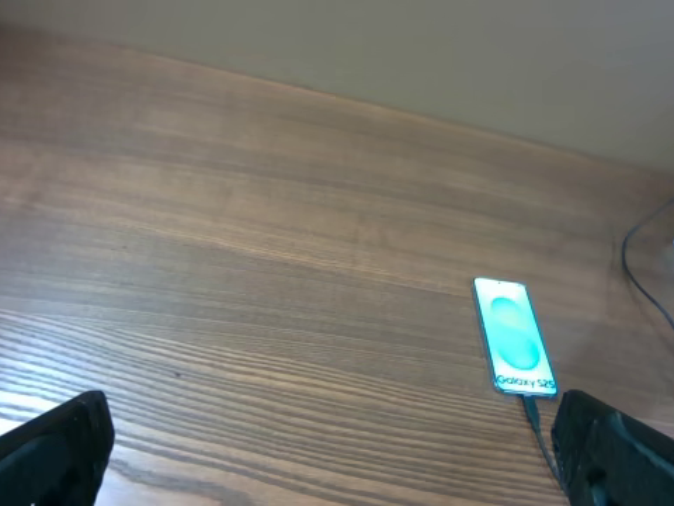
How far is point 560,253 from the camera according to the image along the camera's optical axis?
0.624 metres

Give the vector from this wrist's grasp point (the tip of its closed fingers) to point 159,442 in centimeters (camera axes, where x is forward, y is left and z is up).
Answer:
(27.1, 14.3, -11.9)

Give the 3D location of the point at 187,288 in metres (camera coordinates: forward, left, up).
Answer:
(0.465, 0.153, -0.037)

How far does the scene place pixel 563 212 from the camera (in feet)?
2.257

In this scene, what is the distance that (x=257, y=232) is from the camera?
1.756ft

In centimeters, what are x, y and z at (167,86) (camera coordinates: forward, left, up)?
(68.9, 25.8, 25.3)

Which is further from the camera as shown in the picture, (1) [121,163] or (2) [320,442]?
(1) [121,163]

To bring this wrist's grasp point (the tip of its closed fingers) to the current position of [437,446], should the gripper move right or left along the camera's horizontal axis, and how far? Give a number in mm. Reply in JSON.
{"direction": "right", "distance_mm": 92}

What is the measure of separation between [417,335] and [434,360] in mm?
32

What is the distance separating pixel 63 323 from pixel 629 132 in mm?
893

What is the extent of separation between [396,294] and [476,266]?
0.126 metres

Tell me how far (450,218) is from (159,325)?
39.3cm

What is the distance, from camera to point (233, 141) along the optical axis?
0.637m

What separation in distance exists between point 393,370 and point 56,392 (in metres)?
0.300

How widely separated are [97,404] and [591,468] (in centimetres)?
9.6

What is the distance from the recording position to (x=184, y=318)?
0.443 metres

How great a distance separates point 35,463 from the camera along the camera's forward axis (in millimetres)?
70

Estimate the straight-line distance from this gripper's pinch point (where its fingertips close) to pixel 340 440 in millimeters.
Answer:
329

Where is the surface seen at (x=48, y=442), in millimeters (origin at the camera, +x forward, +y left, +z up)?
(73, 47, -31)

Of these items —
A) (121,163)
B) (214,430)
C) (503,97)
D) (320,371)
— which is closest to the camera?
(214,430)

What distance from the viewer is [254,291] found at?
1.572 feet

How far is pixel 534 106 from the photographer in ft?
2.514

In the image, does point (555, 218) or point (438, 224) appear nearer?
point (438, 224)

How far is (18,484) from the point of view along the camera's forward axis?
0.067 meters

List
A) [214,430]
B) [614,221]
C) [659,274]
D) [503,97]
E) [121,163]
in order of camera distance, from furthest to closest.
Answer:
[503,97]
[614,221]
[659,274]
[121,163]
[214,430]

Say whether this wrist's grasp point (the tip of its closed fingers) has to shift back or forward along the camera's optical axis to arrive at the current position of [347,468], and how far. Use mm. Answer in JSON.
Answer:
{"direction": "forward", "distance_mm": 288}

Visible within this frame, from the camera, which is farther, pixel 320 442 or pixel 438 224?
pixel 438 224
